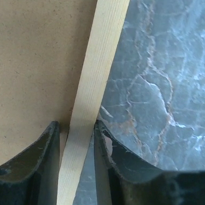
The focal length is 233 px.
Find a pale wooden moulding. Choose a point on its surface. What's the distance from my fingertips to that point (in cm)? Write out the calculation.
Where the fingertips would meet: pixel (76, 126), depth ≈ 14.9 cm
Pale wooden moulding: pixel (101, 64), depth ≈ 12.8 cm
Ahead = object depth − fingertip depth = 12.8 − 14.9 = -2.1 cm
Right of the fingertips ≈ 1.4 cm
Down from the fingertips ≈ -3.7 cm
Total distance = √(ahead² + right² + down²) = √((-2.1)² + 1.4² + (-3.7)²) = 4.5 cm
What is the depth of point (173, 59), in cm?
13.2
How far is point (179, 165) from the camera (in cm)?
16.0
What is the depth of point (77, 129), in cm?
14.7
